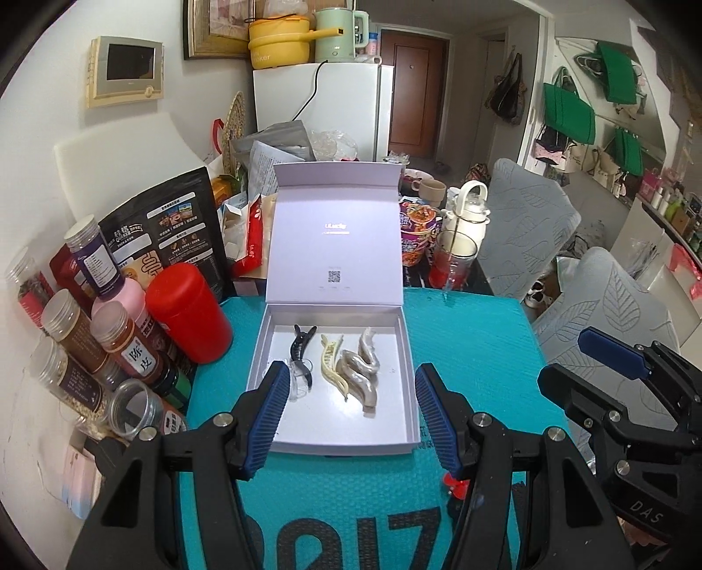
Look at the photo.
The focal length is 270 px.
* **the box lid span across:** 21.9 centimetres
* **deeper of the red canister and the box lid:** the box lid
